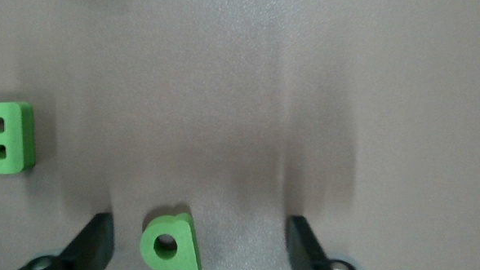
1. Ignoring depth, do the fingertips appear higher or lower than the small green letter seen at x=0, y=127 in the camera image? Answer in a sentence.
In the camera image, the fingertips appear lower than the small green letter seen at x=0, y=127.
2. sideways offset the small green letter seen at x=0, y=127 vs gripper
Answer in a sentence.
The lateral offset of the small green letter seen at x=0, y=127 from the gripper fingertips is 9.0 centimeters left.
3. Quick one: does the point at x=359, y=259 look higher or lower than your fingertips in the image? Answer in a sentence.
The point at x=359, y=259 is lower in the image.
